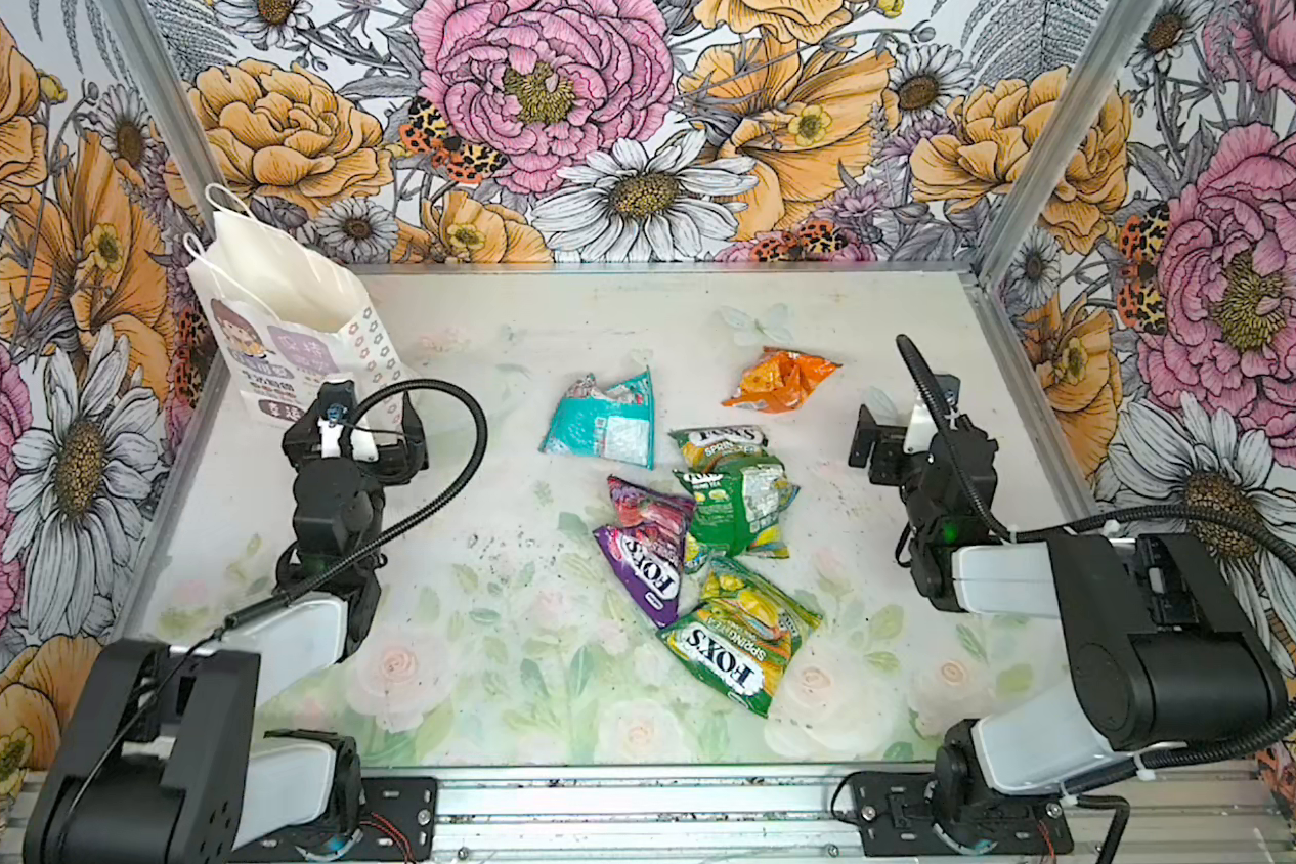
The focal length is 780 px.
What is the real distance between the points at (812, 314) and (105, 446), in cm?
96.9
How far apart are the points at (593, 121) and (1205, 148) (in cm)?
70.8
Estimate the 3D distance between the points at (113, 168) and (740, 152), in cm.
80.8
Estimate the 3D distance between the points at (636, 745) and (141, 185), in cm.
89.3
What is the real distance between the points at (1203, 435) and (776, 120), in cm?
62.5
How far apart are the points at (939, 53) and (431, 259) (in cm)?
79.7
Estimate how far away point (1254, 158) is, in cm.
78.5
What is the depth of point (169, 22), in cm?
95.9
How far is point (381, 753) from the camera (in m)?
0.79
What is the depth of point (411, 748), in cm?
80.0
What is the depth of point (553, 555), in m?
0.93
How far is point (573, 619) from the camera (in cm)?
88.2
